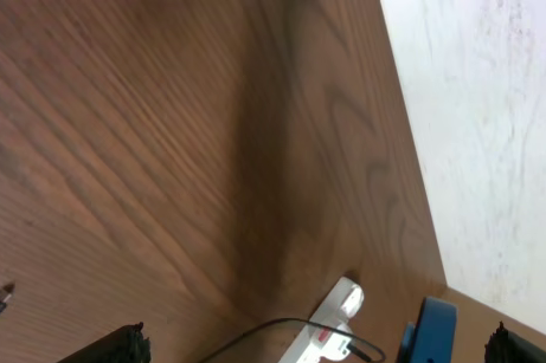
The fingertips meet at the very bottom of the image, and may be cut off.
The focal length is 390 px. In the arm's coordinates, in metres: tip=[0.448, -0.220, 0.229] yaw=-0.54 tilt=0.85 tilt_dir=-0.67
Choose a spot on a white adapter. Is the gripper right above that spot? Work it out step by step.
White adapter: at (316, 343)
Spot straight below the gripper: (26, 129)
Gap right in the image ≈ 0.204 m
Gap up in the image ≈ -0.331 m
Image right, in the arm's axes = (cos(yaw), sin(yaw)) = (cos(-0.54), sin(-0.54)) = (0.858, -0.514)
Image up, in the arm's axes = (-sin(yaw), cos(yaw)) = (0.514, 0.858)
Move = gap right × image right + gap up × image up = 0.204 × (0.858, -0.514) + (-0.331) × (0.514, 0.858) = (0.005, -0.389) m
New position = tip + move = (0.448, -0.220) + (0.005, -0.389) = (0.453, -0.609) m
Length of the move = √(0.005² + (-0.389)²) = 0.389 m
Lined up (within 0.02 m)? 0.389 ≥ 0.02, so no
